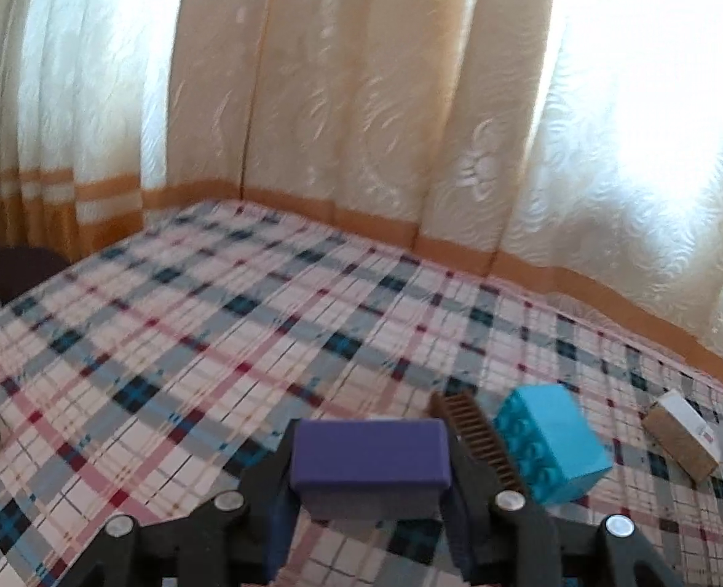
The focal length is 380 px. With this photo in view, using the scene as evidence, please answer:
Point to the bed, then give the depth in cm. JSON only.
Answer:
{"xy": [208, 346], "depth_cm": 22.3}

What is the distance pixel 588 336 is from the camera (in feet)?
1.061

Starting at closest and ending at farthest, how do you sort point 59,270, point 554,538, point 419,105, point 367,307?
1. point 554,538
2. point 367,307
3. point 419,105
4. point 59,270

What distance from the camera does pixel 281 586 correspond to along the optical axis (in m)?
0.110

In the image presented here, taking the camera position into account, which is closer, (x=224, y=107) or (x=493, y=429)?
(x=493, y=429)

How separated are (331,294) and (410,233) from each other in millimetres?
140

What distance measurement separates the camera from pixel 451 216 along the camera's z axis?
1.222ft

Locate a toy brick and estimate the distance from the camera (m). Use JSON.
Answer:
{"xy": [552, 450], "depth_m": 0.152}

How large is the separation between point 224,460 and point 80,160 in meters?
0.532

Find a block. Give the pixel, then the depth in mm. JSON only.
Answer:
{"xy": [369, 460], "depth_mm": 82}

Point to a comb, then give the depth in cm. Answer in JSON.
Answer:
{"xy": [475, 438], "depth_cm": 18.1}

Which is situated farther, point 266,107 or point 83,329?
point 266,107

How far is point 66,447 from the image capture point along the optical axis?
13.5 centimetres

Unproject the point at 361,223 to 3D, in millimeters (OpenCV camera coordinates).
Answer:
(0, -78, 415)

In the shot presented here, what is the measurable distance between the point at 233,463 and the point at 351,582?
0.253ft

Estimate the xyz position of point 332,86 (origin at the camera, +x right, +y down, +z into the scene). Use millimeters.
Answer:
(-31, -218, 351)

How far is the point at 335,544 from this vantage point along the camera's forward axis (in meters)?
0.131

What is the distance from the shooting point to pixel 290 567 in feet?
0.389

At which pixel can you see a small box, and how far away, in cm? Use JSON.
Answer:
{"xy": [681, 435], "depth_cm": 19.2}

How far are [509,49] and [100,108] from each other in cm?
52.6

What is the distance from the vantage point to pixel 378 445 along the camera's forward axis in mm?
84

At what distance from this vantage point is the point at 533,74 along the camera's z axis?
10.51 inches
